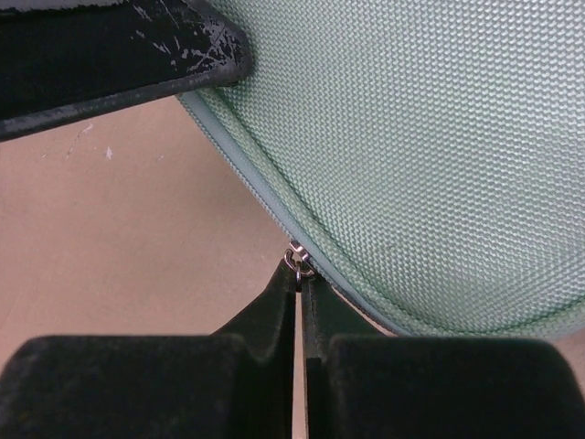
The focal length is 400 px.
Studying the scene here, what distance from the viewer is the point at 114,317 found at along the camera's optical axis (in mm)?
259

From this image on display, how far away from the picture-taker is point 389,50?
0.101 m

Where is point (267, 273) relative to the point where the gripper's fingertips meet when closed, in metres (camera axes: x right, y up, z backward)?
(-0.016, -0.012, -0.071)

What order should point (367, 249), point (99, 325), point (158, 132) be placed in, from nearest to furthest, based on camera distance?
point (367, 249), point (158, 132), point (99, 325)

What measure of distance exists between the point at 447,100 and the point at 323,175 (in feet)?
0.124

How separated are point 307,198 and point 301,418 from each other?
5.9 cm

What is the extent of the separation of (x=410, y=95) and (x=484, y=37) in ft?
0.068

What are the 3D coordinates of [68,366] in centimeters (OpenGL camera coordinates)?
(-1.9, -1.2, -3.3)

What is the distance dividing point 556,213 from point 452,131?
0.033m

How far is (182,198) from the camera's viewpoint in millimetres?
233

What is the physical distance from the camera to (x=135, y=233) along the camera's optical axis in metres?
0.247

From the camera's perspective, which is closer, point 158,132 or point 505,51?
point 505,51

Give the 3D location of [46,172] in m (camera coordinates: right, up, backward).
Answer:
(-0.163, 0.031, -0.265)

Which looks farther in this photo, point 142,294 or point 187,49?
point 142,294

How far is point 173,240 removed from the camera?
9.37 inches

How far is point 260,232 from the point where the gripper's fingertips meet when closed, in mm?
73

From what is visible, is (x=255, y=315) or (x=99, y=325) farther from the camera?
(x=99, y=325)

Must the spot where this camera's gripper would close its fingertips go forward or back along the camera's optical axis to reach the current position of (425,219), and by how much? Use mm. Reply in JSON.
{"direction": "back", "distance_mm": 44}

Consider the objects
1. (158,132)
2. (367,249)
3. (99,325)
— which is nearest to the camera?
(367,249)

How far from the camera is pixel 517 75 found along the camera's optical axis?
92 millimetres

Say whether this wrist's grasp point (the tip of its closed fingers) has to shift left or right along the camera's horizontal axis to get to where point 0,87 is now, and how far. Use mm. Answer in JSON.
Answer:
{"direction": "left", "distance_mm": 63}

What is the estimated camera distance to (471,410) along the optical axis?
0.099 ft

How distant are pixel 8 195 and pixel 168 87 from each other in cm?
24.2

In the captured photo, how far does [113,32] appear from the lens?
0.094 metres

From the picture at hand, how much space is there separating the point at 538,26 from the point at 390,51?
3.3 cm

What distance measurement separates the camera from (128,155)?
0.795ft

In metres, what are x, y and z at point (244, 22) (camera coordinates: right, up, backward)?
(-0.014, 0.057, -0.116)
